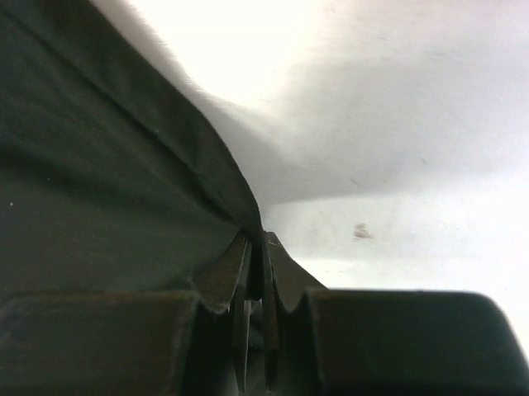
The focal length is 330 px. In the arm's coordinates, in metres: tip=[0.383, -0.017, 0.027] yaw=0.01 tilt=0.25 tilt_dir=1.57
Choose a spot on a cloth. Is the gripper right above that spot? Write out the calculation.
Cloth: at (99, 165)
Where the gripper would land: (256, 210)
Gap right in the image ≈ -0.075 m
Gap up in the image ≈ 0.025 m
Image right, in the arm's axes = (cos(yaw), sin(yaw)) = (cos(0.01), sin(0.01)) = (1.000, 0.010)
Image up, in the arm's axes = (-sin(yaw), cos(yaw)) = (-0.010, 1.000)
Move = gap right × image right + gap up × image up = -0.075 × (1.000, 0.010) + 0.025 × (-0.010, 1.000) = (-0.075, 0.024) m
New position = tip + move = (0.383, -0.017) + (-0.075, 0.024) = (0.308, 0.007) m
Length of the move = √((-0.075)² + 0.024²) = 0.079 m
Lined up (within 0.02 m)? 0.079 ≥ 0.02, so no
